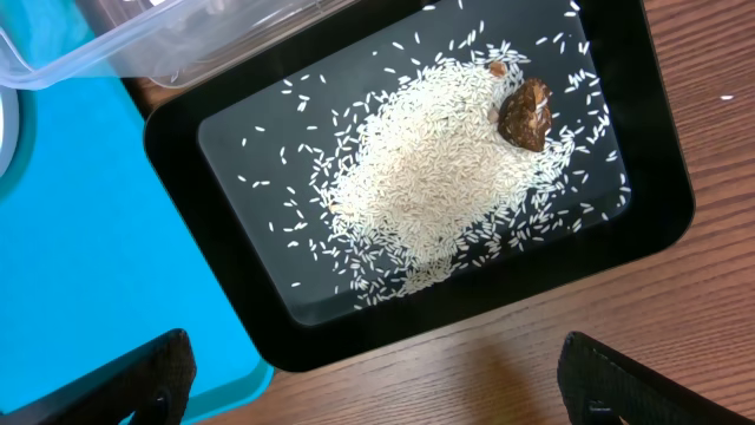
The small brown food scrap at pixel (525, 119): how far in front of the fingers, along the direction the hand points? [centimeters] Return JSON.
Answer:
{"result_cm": 13}
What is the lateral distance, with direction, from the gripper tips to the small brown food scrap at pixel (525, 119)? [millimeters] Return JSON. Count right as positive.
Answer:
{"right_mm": 79}
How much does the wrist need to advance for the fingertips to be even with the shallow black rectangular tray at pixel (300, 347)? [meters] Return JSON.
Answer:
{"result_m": 0.13}
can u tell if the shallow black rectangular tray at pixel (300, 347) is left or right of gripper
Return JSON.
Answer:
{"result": "left"}
